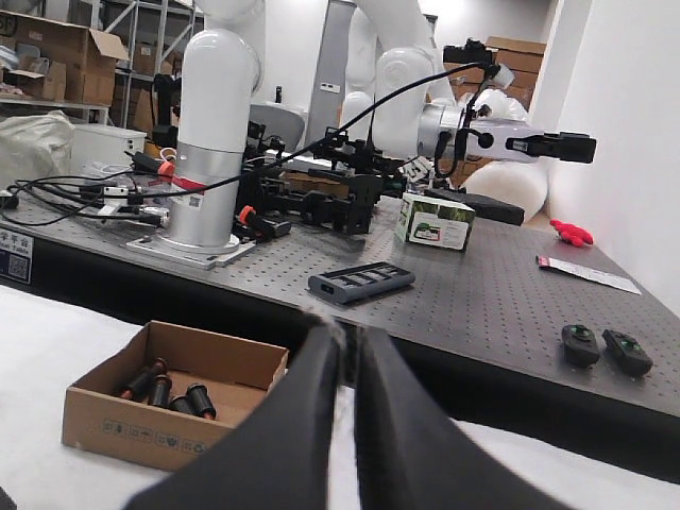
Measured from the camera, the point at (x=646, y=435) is 56.7 cm away.
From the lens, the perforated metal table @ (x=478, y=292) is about 85.0 cm away.
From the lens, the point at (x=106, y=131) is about 332.8 cm away.
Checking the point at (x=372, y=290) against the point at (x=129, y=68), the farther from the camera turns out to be the point at (x=129, y=68).
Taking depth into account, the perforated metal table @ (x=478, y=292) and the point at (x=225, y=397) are 47.9 cm apart.
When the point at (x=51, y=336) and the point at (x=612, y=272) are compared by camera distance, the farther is the point at (x=612, y=272).
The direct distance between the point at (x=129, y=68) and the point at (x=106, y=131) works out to 110.2 cm.
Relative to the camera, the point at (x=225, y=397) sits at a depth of 51.6 cm.
